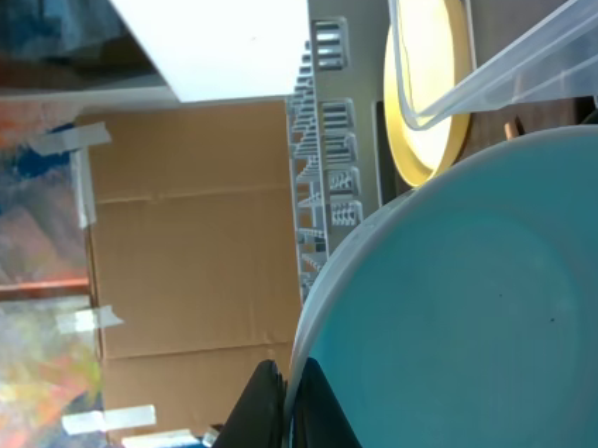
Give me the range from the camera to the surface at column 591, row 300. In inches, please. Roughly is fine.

Approx. 5 in.

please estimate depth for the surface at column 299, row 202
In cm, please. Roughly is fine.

Approx. 102 cm.

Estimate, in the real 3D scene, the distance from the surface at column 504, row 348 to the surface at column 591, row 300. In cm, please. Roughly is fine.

Approx. 3 cm.

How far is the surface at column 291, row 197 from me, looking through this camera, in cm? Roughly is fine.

Approx. 112 cm.

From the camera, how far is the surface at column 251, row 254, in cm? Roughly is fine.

Approx. 111 cm.

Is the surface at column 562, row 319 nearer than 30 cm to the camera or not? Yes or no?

Yes.

